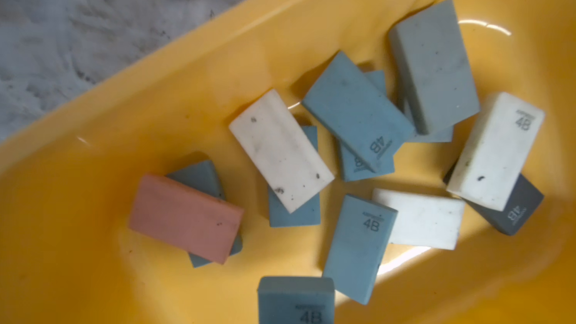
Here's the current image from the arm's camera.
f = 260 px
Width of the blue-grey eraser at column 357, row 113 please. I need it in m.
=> 0.026 m or so.
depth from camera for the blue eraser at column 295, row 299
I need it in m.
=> The camera is 0.084 m from the blue eraser at column 295, row 299.
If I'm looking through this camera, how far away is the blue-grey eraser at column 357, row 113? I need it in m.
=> It's 0.111 m away.
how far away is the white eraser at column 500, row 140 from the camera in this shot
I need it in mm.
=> About 120 mm from the camera.
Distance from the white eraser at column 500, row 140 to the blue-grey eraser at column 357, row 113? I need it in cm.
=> Roughly 7.0 cm in a straight line.
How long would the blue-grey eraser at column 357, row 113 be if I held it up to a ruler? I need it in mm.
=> Best guess, 45 mm.
